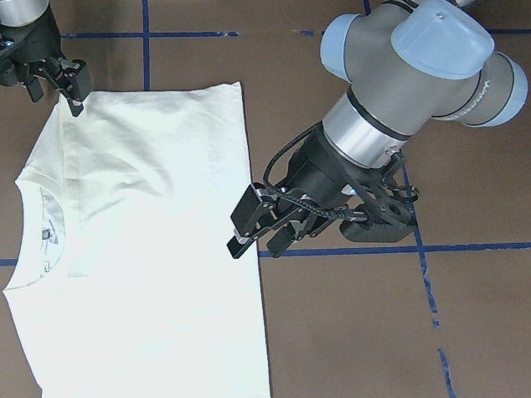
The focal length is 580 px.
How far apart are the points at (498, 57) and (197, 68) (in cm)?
51.1
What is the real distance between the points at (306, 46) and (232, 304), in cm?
47.6
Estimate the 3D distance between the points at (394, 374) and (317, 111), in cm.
41.8
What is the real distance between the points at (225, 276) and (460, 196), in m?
0.391
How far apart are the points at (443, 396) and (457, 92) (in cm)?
46.1
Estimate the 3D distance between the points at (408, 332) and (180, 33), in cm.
60.3
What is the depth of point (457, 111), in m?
0.539
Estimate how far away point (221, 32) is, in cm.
100.8
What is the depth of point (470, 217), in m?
0.886
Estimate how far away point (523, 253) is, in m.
0.868
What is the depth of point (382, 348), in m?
0.797
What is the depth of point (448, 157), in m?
0.926
